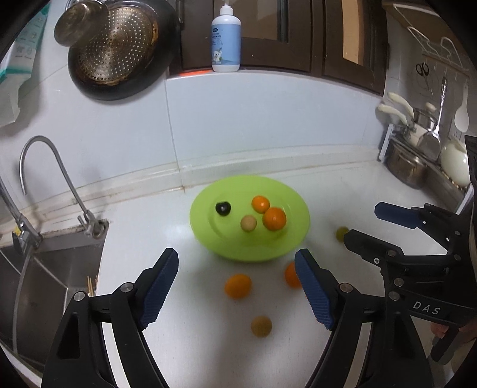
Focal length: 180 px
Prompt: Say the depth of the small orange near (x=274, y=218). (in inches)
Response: 11.5 in

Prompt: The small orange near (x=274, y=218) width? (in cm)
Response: 4.0 cm

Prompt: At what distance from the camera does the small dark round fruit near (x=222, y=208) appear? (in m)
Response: 0.329 m

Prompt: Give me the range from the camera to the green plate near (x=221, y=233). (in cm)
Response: 30.6 cm

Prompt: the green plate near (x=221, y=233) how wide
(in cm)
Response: 21.5 cm

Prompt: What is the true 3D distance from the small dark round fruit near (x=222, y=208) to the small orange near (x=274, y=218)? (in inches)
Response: 3.7 in

